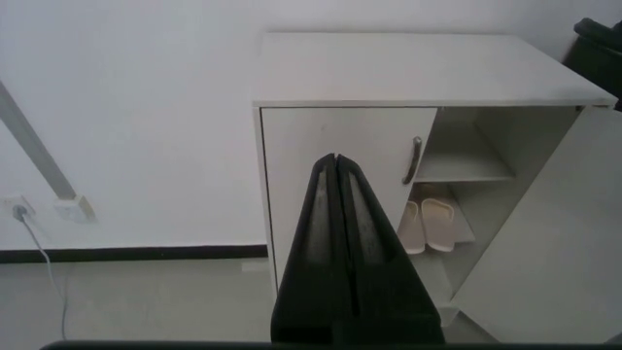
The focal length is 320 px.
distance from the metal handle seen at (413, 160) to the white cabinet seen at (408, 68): 14.4 centimeters.
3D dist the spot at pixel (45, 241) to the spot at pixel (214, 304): 58.0 centimeters.
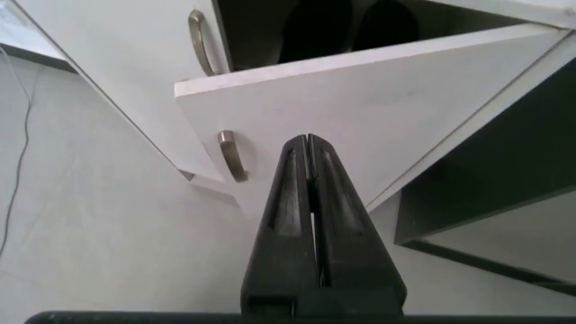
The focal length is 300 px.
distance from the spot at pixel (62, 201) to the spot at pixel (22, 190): 16.0 centimeters.
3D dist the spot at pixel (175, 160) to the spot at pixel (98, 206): 40.2 centimeters.
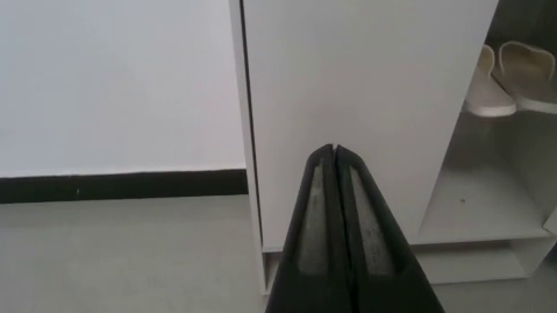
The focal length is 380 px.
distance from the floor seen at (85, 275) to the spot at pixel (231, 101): 42.1 centimeters.
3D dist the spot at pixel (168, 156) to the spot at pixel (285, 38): 50.4 centimeters.
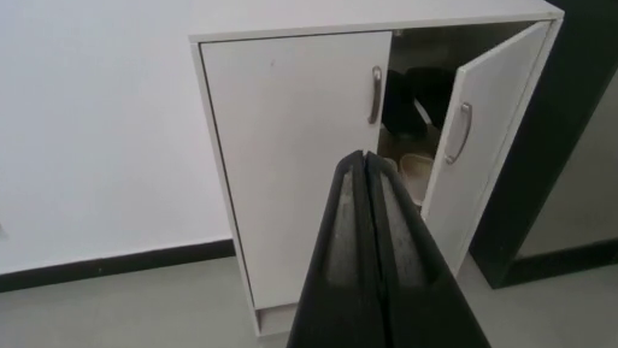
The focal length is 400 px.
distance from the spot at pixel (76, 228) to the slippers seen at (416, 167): 82.8 centimeters.
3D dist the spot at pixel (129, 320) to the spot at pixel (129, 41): 68.7 centimeters.
